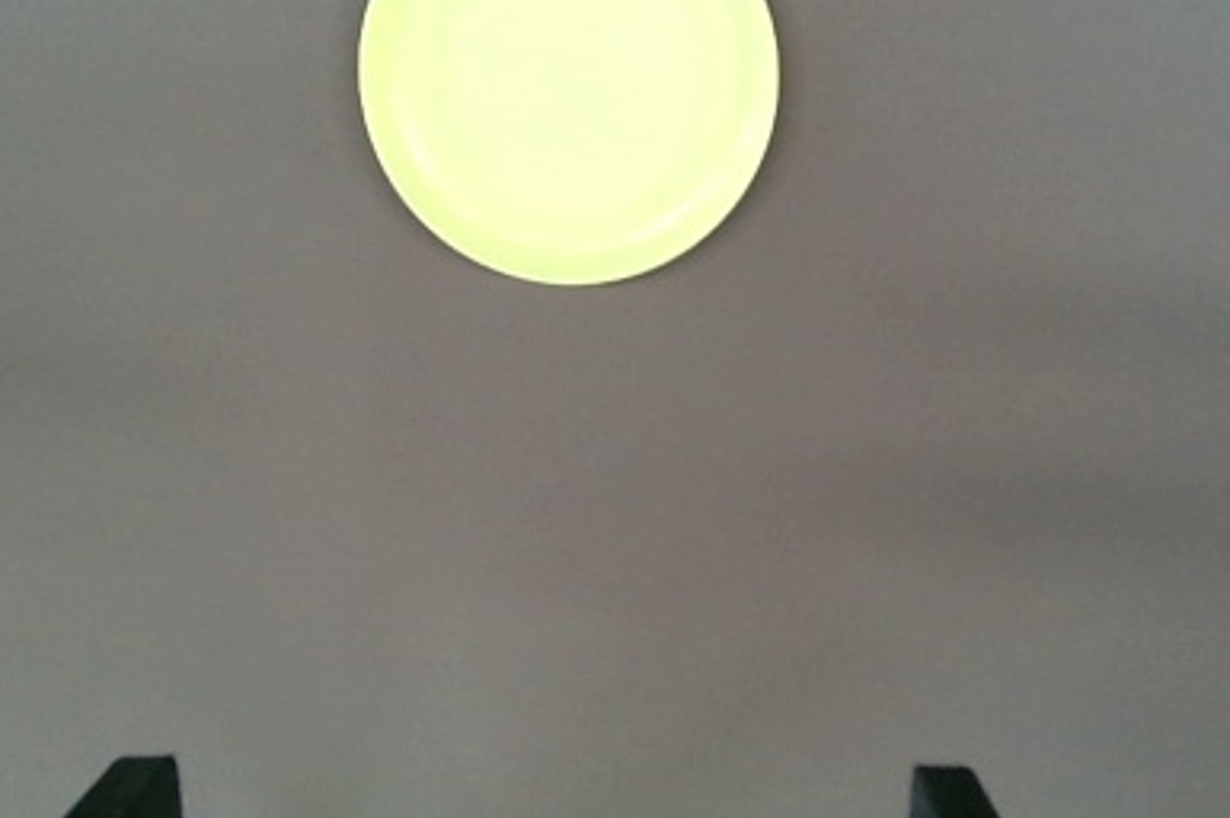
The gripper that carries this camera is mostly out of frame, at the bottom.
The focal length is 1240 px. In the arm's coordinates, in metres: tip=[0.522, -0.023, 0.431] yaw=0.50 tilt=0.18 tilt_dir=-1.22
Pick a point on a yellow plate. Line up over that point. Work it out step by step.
Yellow plate: at (573, 71)
Going straight down, the gripper lands at: (632, 207)
Gap right in the image ≈ -0.026 m
Gap up in the image ≈ 0.062 m
Image right, in the arm's axes = (cos(yaw), sin(yaw)) = (cos(0.50), sin(0.50)) = (0.878, 0.479)
Image up, in the arm's axes = (-sin(yaw), cos(yaw)) = (-0.479, 0.878)
Move = gap right * image right + gap up * image up = -0.026 * (0.878, 0.479) + 0.062 * (-0.479, 0.878) = (-0.053, 0.042) m
Goal = tip + move = (0.522, -0.023) + (-0.053, 0.042) = (0.469, 0.019) m
Length of the move = sqrt((-0.053)^2 + 0.042^2) = 0.068 m
Lined up before the move (within 0.02 m)? 0.068 >= 0.02, so no
